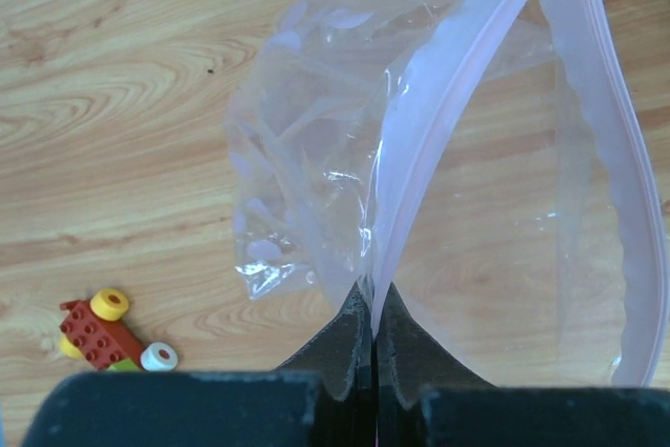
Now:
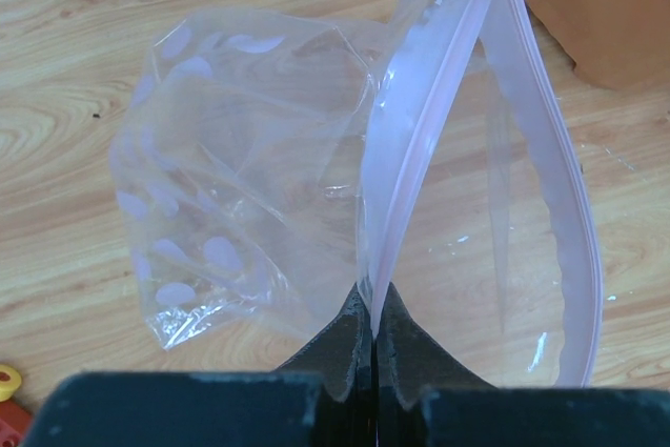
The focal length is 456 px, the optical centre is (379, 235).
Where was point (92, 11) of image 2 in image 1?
out of view
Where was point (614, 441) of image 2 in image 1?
on the gripper
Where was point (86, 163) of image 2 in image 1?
[198, 115]
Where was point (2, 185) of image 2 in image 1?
[129, 131]
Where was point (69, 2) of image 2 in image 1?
out of view
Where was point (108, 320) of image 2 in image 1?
[204, 260]
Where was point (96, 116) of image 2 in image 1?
[210, 71]
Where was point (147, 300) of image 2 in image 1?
[238, 245]
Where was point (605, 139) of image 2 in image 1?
out of view
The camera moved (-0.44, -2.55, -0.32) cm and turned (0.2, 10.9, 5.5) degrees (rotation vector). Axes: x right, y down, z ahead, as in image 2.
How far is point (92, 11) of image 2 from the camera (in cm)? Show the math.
Match in image 1: out of view, so can't triangulate
Depth: about 33.6 cm
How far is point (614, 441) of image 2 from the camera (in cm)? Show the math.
Match in image 1: it moves with the camera, so can't triangulate
Depth: about 3.2 cm
